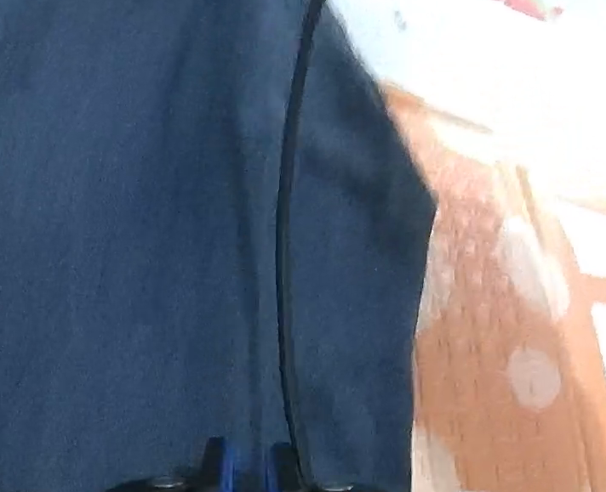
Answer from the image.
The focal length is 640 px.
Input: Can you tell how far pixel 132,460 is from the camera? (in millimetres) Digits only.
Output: 174
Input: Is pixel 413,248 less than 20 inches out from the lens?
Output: Yes.
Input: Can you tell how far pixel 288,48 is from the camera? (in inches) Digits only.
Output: 11.2
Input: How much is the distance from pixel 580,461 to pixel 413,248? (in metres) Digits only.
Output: 0.141
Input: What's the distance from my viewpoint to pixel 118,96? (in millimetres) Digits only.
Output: 241
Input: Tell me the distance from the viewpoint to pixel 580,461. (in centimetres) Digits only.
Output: 28.5
